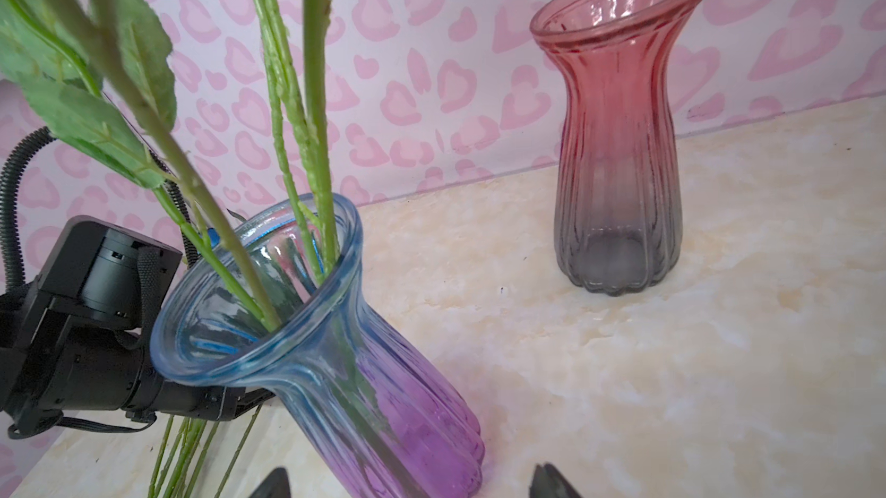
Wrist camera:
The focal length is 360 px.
Q: A tray lid slides in from the camera's right side. Which is hidden last: the red vase at pixel column 605, row 30 or the purple vase at pixel column 382, row 415?
A: the purple vase
Q: If objects are stored in an array ordered by image column, with index 0 at the left, which gets the last index: the purple vase at pixel column 382, row 415 or the red vase at pixel column 605, row 30?
A: the red vase
Q: If the image is read out row by row starting from the top, is the purple vase at pixel column 382, row 415 reached after the red vase at pixel column 605, row 30?
A: yes
